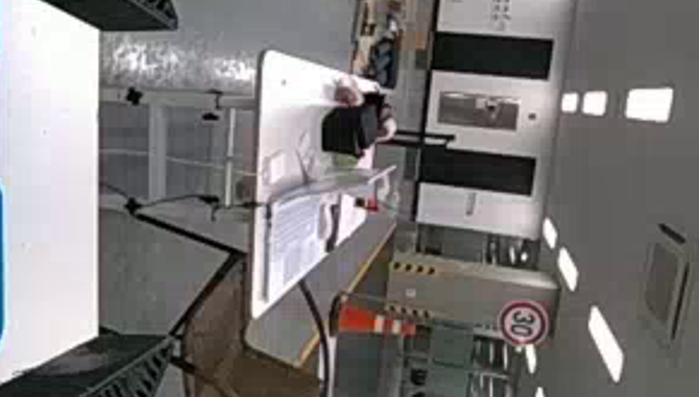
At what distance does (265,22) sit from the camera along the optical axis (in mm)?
2771

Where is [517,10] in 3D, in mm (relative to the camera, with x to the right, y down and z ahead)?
(2829, -3157, 8524)

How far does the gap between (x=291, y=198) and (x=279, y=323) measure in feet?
9.089

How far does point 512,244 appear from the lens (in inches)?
362.92

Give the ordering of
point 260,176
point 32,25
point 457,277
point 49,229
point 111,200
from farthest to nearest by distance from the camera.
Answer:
point 457,277, point 111,200, point 260,176, point 49,229, point 32,25

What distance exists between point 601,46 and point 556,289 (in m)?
3.415

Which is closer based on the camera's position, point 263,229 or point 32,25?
point 32,25

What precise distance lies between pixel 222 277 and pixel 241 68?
1.317 m

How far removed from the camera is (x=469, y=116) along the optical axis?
8946 mm

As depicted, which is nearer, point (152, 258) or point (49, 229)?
point (49, 229)

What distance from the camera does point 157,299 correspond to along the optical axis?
2.095 meters

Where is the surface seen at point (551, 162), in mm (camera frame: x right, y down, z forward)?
(3472, -623, 8788)

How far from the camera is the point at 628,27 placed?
17.871 feet

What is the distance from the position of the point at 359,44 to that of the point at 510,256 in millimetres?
6067

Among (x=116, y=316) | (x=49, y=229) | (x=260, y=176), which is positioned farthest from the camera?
(x=116, y=316)

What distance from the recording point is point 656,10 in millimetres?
4624

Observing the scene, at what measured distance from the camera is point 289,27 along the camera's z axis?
10.072ft

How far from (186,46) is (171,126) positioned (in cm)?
33.0

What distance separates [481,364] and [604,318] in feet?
16.377

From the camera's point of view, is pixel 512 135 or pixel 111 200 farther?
pixel 512 135

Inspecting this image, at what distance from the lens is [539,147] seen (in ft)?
28.844

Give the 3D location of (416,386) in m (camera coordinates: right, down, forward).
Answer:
(1.308, 3.618, 10.095)

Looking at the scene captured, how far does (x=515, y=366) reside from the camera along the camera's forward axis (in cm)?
968.4
